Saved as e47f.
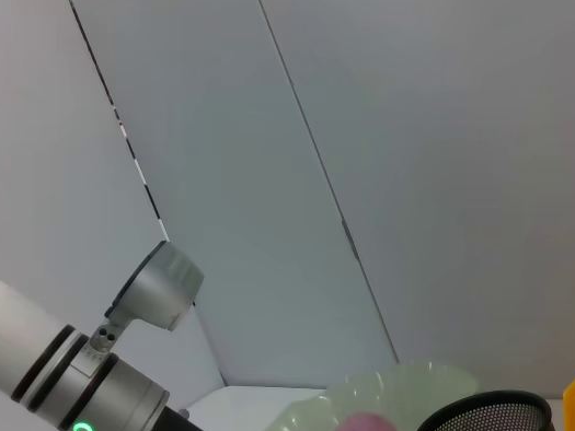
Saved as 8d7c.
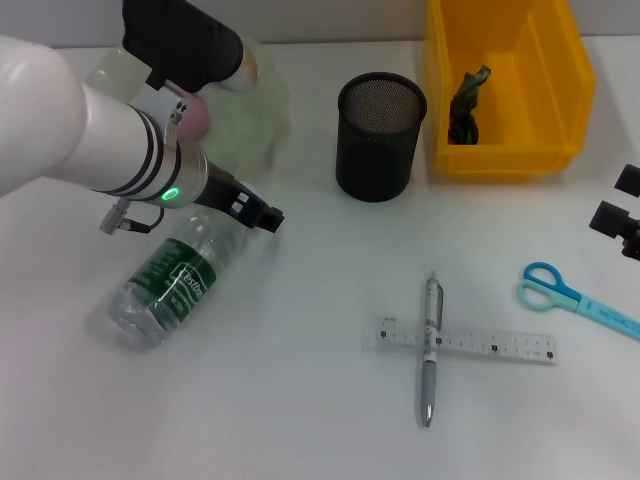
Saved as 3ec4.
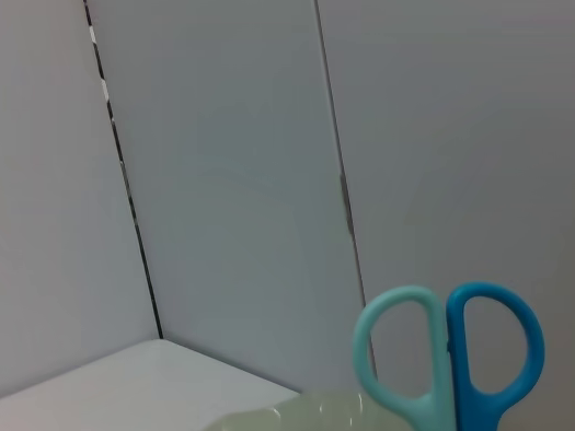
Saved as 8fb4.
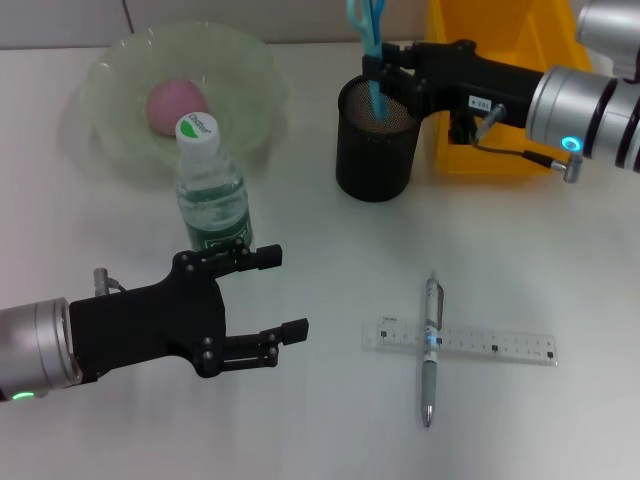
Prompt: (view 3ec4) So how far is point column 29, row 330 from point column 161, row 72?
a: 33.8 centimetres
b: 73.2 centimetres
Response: a: 33.8 centimetres

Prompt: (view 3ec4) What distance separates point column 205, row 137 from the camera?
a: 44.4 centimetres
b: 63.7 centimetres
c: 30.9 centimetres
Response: b: 63.7 centimetres

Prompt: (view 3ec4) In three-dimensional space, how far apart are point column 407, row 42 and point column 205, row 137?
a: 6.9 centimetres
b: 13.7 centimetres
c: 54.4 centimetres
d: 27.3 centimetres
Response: d: 27.3 centimetres

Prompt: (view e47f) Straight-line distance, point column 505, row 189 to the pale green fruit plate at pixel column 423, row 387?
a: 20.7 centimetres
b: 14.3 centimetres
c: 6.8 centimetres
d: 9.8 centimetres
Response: a: 20.7 centimetres

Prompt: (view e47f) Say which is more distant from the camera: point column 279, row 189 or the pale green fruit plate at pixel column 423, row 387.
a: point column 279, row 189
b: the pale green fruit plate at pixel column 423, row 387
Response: a: point column 279, row 189

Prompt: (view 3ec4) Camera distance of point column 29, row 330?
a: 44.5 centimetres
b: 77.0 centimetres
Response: b: 77.0 centimetres

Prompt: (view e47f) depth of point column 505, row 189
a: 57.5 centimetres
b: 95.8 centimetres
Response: a: 57.5 centimetres

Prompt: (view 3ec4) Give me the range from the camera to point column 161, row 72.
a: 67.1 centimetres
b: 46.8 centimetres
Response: a: 67.1 centimetres

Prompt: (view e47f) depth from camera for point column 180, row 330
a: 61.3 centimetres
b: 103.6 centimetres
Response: b: 103.6 centimetres

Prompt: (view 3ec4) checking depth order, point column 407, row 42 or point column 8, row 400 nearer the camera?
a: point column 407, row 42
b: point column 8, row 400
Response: a: point column 407, row 42

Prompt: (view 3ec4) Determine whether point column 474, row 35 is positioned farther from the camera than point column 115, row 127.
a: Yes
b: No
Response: b: No

